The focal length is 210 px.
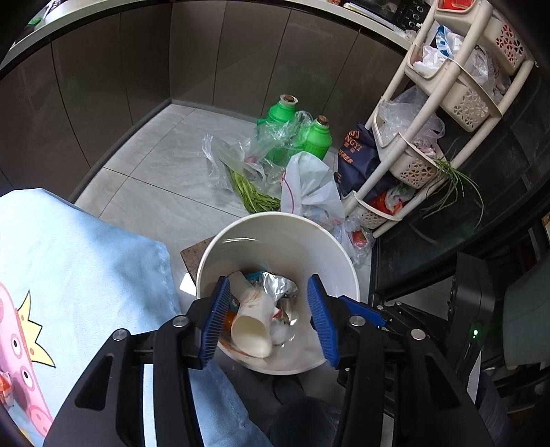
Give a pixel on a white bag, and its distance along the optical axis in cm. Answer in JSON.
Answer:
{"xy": [309, 186], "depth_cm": 70.1}

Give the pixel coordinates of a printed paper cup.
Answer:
(253,327)

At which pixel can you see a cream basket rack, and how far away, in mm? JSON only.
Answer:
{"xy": [427, 111], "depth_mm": 349}

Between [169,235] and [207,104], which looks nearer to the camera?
[169,235]

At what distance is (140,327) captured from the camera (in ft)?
0.318

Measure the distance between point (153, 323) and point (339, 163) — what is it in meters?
0.808

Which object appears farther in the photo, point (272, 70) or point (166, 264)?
point (272, 70)

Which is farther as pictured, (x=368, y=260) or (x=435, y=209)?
(x=368, y=260)

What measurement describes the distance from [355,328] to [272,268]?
0.322 m

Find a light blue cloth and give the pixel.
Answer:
(69, 268)

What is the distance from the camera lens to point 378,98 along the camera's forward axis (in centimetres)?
75.5

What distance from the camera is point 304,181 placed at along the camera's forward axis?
0.699 metres

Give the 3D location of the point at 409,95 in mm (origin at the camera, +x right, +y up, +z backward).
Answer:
(507, 494, -521)

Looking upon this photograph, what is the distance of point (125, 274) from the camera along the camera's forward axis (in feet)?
0.370

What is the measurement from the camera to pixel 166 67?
81.5 centimetres

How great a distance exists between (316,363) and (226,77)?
1203 mm

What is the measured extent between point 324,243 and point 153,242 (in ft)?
0.698

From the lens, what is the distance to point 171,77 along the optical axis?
900mm

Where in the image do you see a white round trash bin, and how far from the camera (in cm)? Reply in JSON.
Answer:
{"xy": [275, 227], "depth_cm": 28.6}

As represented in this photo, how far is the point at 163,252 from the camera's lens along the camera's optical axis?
154mm

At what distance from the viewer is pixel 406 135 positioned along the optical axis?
0.437 meters

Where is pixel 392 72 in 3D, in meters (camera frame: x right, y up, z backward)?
(0.542, 0.702, -0.611)
